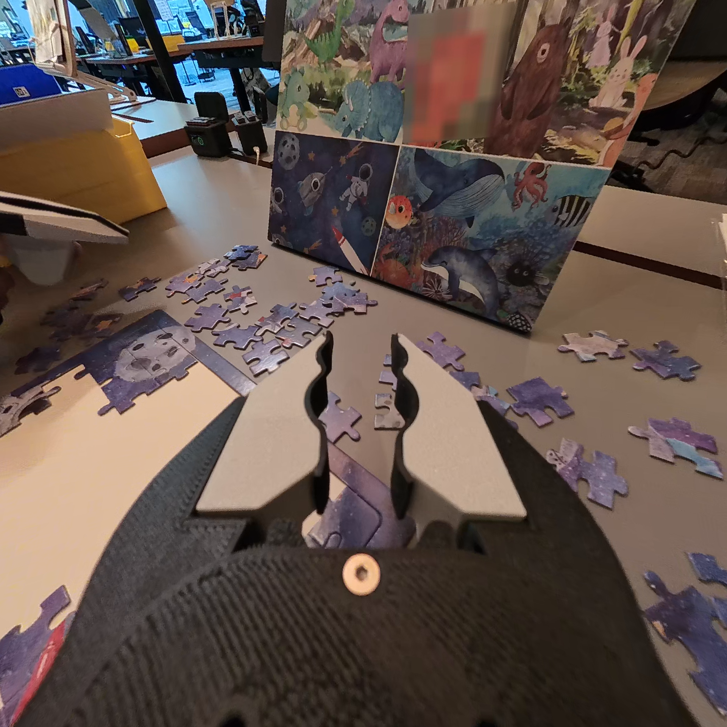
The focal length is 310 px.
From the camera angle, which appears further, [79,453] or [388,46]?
[388,46]

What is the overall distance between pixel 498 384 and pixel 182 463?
0.198 meters

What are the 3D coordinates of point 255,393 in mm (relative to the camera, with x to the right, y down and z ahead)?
(-34, 9, 95)

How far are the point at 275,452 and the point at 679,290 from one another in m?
0.355

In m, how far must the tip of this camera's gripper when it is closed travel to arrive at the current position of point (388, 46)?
0.252

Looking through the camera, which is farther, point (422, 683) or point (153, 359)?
point (153, 359)

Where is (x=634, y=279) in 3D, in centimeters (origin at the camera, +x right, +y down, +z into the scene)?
(24.2, -7.5, 27.3)

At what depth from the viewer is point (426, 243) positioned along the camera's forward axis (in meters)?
0.263

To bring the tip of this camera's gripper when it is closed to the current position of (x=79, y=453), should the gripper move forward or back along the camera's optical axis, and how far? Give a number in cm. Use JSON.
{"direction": "forward", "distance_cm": 5.0}

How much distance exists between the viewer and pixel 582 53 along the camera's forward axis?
0.182 meters

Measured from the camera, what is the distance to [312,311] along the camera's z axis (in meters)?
0.278

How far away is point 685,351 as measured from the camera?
0.218 metres

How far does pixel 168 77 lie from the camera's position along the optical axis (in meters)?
1.244

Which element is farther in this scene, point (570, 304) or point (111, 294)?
point (111, 294)

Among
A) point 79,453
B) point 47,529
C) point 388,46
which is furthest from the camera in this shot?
point 388,46

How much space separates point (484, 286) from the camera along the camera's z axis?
0.245 meters

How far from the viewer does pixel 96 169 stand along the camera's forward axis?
0.384m

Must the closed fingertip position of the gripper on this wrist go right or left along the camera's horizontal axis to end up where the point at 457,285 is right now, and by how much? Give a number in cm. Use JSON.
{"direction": "right", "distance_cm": 7.9}

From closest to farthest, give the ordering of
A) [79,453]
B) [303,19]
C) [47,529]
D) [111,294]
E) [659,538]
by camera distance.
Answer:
[659,538], [47,529], [79,453], [303,19], [111,294]

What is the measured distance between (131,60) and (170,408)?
451.3cm

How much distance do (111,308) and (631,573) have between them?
1.446 feet

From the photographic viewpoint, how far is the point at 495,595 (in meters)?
0.048

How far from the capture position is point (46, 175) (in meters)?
0.356

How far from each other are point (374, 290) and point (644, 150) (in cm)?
311.6

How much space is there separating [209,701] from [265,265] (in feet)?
1.140

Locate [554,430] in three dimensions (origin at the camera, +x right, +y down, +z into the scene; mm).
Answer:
(118, 41, 189)

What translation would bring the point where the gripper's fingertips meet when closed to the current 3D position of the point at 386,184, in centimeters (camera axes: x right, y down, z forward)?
(2.1, -14.3, 11.7)
